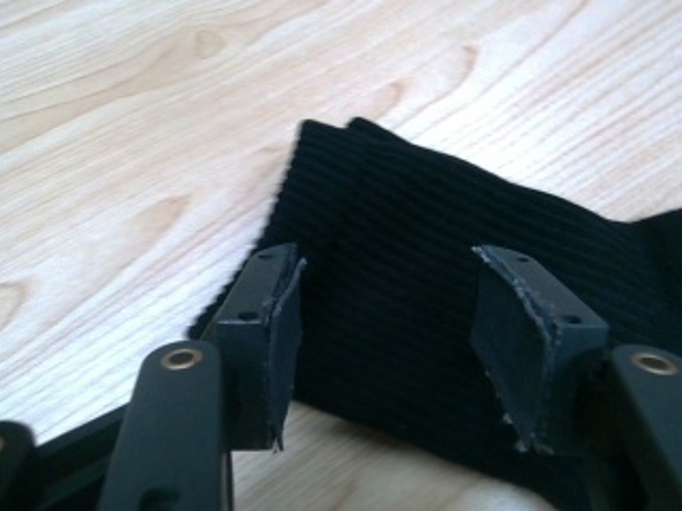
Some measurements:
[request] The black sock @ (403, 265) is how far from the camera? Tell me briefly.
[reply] The range from the camera to the black sock @ (403, 265) is 0.111 m.
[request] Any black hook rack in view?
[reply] No
